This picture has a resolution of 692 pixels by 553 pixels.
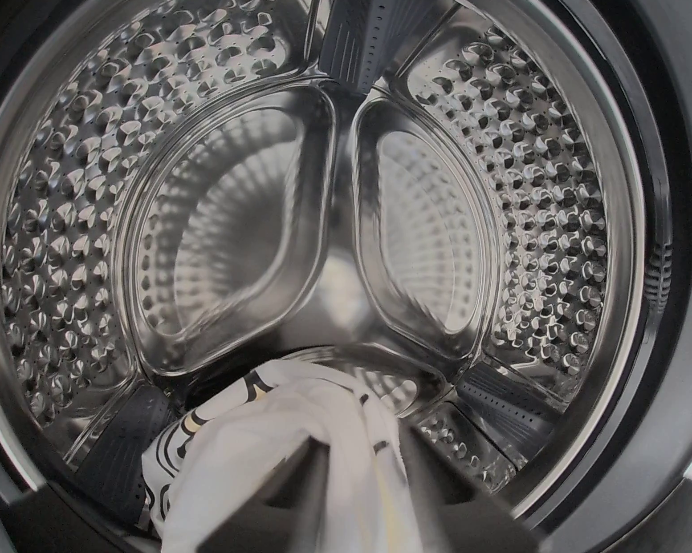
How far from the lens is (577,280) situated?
0.556 feet

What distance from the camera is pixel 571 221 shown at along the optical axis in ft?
0.541

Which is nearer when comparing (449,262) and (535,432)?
(535,432)

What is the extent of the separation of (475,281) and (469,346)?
0.306ft

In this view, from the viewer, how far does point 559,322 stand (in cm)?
19.1

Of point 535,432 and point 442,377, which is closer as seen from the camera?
point 535,432

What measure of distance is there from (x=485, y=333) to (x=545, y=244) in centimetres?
14.7

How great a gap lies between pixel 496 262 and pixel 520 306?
2.54 inches

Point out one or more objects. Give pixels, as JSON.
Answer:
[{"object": "drum", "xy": [330, 226]}, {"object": "white garment", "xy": [245, 458]}]

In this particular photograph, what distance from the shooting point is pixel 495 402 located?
20.2 centimetres

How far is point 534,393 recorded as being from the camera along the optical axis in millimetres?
183

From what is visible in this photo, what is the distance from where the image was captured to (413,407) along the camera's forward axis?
0.295 m

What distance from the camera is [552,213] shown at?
7.18 inches

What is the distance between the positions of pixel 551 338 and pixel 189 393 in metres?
0.406

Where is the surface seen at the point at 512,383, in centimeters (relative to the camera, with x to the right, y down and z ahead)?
(19.5, 12.3, 21.4)

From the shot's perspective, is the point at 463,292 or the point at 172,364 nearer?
the point at 172,364

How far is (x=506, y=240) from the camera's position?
24.8 centimetres

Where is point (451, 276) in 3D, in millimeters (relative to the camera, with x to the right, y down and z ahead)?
(139, -1, 289)
